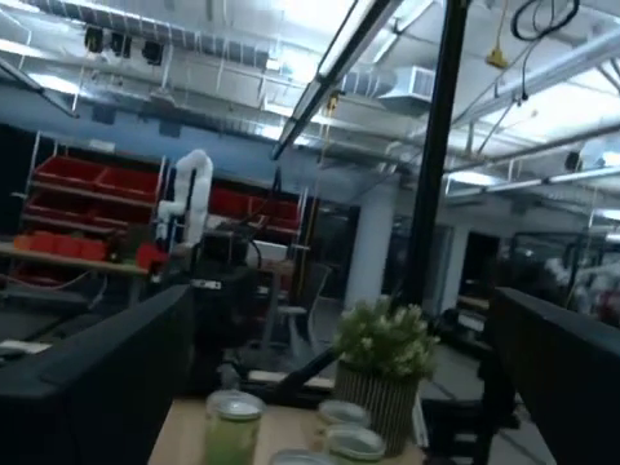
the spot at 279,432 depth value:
0.6 m
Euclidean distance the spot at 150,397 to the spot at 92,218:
4.3 m
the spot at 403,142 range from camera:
4.4 m
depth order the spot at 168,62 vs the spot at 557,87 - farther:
The spot at 168,62
